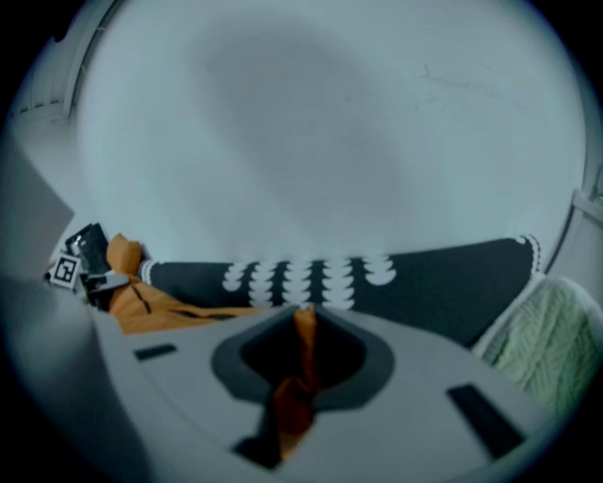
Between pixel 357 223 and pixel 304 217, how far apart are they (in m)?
0.088

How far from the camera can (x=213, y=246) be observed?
306mm

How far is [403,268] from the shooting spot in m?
0.201

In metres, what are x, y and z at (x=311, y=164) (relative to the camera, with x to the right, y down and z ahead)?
(0.008, -0.106, 0.197)

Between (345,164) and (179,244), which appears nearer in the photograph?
(345,164)

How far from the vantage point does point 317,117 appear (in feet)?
0.540

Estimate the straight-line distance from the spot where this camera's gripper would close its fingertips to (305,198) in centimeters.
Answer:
16.1

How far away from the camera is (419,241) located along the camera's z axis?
0.703 ft

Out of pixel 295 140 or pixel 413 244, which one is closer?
pixel 295 140

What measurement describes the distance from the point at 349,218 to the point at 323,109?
0.167 meters

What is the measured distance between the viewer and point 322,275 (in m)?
0.226

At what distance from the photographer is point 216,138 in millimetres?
196

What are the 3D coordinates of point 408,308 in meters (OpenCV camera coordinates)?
(0.164, 0.115, 0.185)

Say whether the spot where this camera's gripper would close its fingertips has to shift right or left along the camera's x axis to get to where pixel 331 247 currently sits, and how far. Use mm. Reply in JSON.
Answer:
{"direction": "right", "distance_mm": 52}

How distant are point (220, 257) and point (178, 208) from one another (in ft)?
0.540

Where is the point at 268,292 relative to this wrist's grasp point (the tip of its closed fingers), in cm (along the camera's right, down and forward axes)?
(-5.9, 4.7, 13.0)

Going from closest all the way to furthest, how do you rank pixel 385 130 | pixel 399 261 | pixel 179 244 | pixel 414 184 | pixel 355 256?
1. pixel 385 130
2. pixel 414 184
3. pixel 399 261
4. pixel 355 256
5. pixel 179 244

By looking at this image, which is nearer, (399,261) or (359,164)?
(359,164)

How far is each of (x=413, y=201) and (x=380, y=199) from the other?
0.185ft

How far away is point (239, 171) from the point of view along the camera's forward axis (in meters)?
0.218

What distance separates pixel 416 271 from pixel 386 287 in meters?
0.061

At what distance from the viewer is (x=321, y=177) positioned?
0.202 meters

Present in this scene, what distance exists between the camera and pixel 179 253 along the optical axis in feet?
1.159

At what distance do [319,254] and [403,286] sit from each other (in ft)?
0.502

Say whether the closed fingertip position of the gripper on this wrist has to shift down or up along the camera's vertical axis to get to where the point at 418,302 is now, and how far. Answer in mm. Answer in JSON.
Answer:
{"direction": "down", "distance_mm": 53}

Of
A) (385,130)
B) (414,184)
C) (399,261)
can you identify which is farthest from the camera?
(399,261)

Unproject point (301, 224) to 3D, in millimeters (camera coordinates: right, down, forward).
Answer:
(-9, -20, 243)
